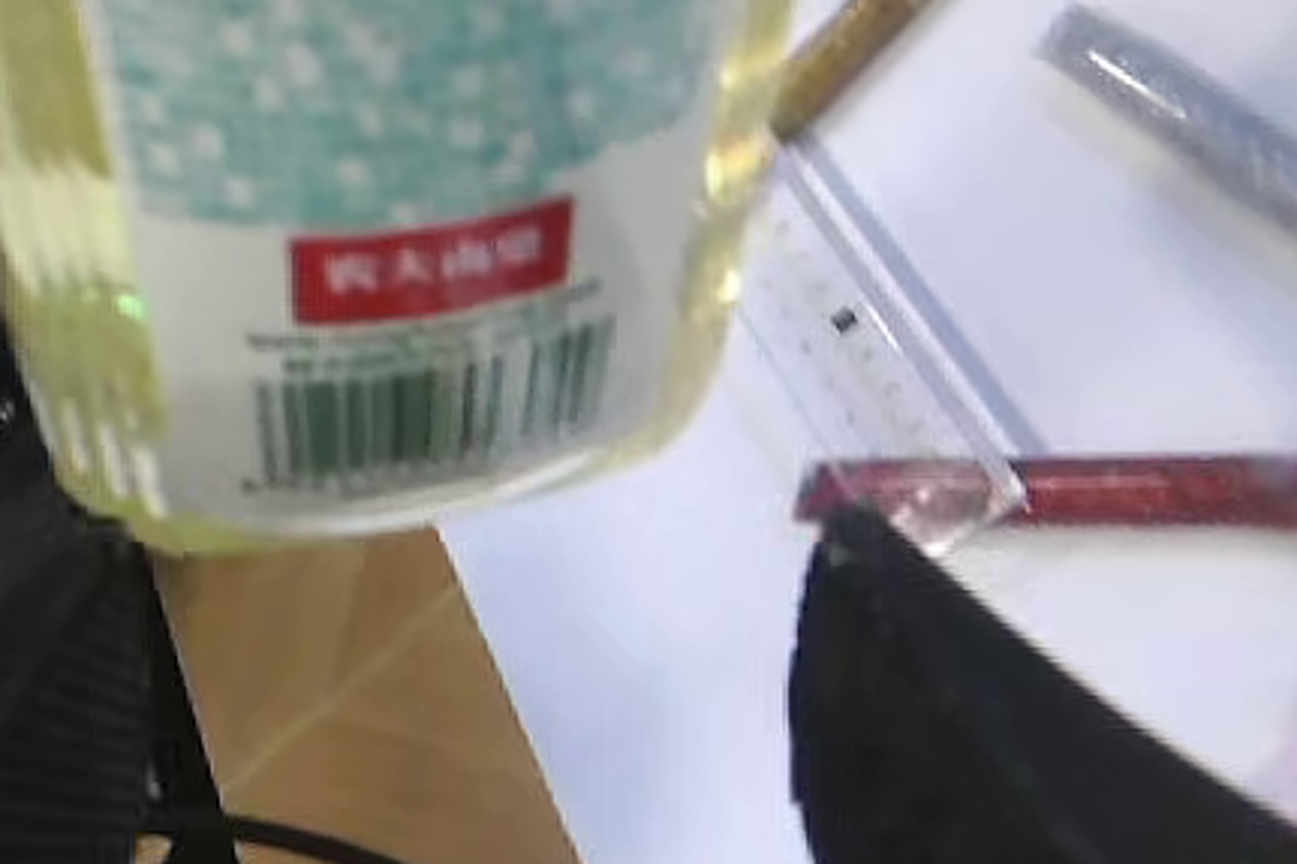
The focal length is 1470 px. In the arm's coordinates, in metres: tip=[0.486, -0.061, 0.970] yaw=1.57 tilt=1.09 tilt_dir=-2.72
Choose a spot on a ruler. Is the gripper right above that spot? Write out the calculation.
Ruler: at (880, 347)
Where the gripper would land: (1156, 826)
Offset right in the image ~ -0.038 m
Offset up in the image ~ 0.107 m
Image right, in the arm's axes = (cos(yaw), sin(yaw)) = (cos(1.57), sin(1.57)) = (0.001, 1.000)
Image up, in the arm's axes = (-sin(yaw), cos(yaw)) = (-1.000, 0.001)
Move = offset right * image right + offset up * image up = -0.038 * (0.001, 1.000) + 0.107 * (-1.000, 0.001) = (-0.107, -0.038) m
Goal = tip + move = (0.486, -0.061) + (-0.107, -0.038) = (0.379, -0.099) m
Distance to move = sqrt((-0.107)**2 + (-0.038)**2) = 0.114 m
Lined up (within 0.02 m)? 0.114 >= 0.02, so no
